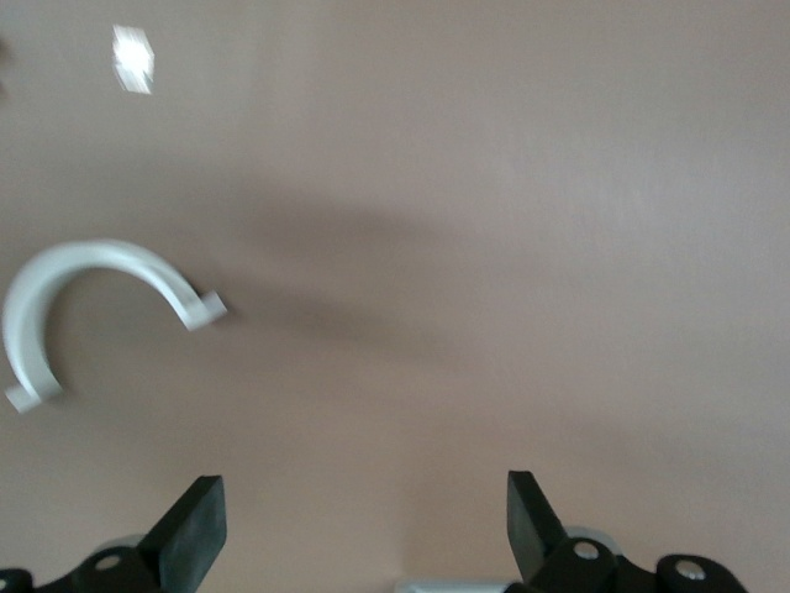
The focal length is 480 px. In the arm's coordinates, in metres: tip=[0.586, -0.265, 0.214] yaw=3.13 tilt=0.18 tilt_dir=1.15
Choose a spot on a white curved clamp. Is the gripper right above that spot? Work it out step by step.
White curved clamp: at (40, 281)
Spot straight below the gripper: (406, 309)
Offset right in the picture: about -0.297 m
Offset up in the picture: about 0.027 m
Picture right, in the arm's axes = (cos(yaw), sin(yaw)) = (cos(3.13), sin(3.13)) = (-1.000, 0.012)
Picture up, in the arm's axes = (-sin(yaw), cos(yaw)) = (-0.012, -1.000)
Move = offset right * picture right + offset up * picture up = -0.297 * (-1.000, 0.012) + 0.027 * (-0.012, -1.000) = (0.297, -0.031) m
New position = tip + move = (0.586, -0.265) + (0.297, -0.031) = (0.883, -0.296) m
Length of the move = sqrt(0.297^2 + (-0.031)^2) = 0.299 m
Lined up (within 0.02 m)? 0.299 >= 0.02, so no
